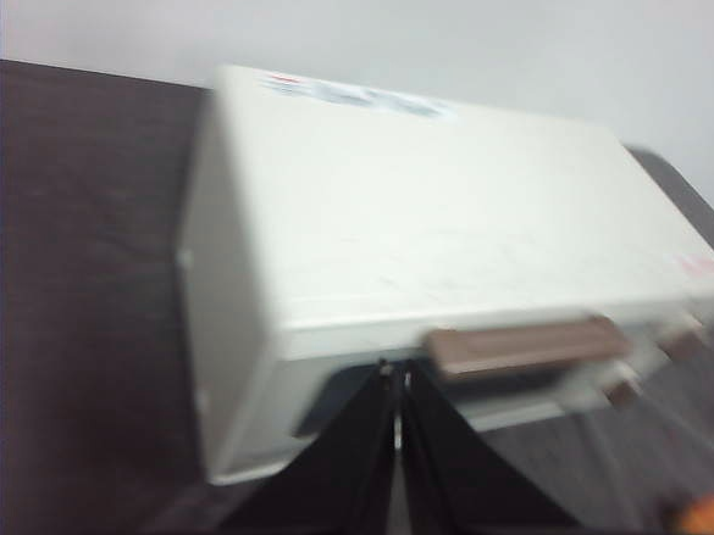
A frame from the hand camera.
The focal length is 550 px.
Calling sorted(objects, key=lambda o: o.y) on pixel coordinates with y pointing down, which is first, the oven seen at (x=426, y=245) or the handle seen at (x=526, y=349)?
The oven
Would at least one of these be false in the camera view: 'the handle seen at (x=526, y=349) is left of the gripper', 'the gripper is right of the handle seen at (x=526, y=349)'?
Yes
